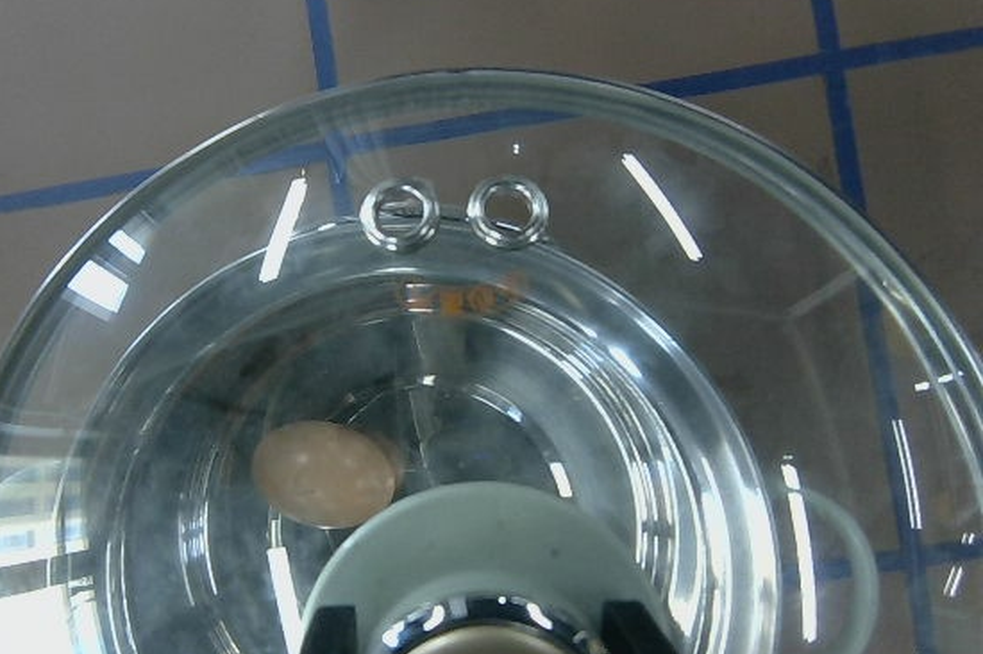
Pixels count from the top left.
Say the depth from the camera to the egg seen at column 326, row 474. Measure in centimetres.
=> 29.6cm
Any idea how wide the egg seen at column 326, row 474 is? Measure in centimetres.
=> 3.9cm
